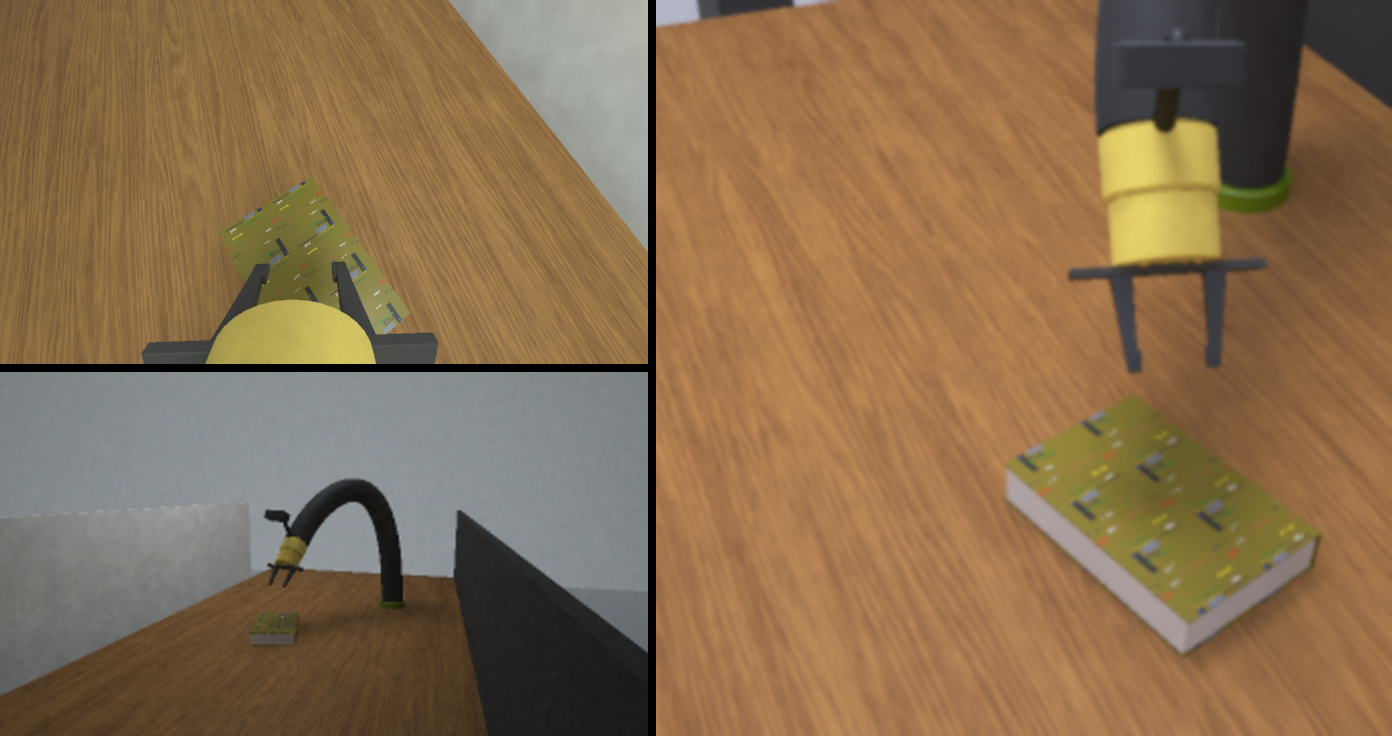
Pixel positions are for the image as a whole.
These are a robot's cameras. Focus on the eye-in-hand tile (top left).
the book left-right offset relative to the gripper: right: 0.2cm
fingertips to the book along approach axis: 9.0cm
